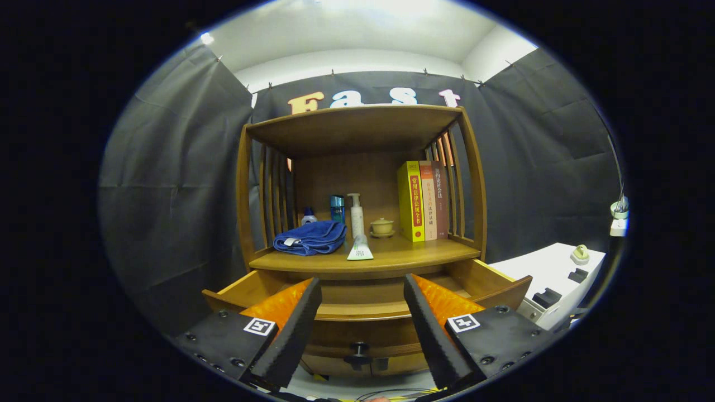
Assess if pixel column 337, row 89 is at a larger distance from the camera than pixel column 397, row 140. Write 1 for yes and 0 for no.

1

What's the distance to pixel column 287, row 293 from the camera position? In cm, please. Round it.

12 centimeters

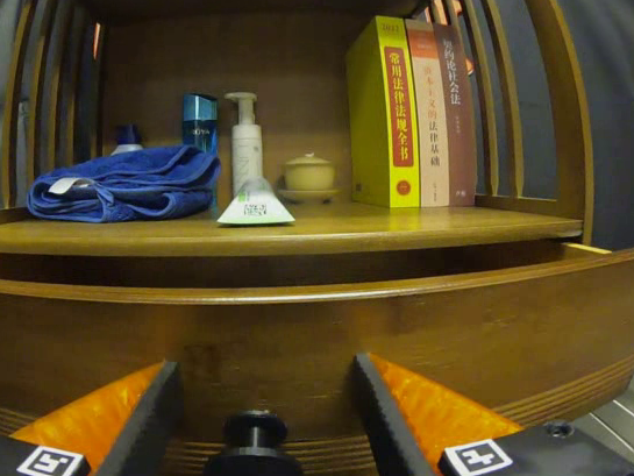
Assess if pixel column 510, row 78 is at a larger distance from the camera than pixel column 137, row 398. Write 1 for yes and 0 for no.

1

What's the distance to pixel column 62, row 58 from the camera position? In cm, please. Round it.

40 centimeters

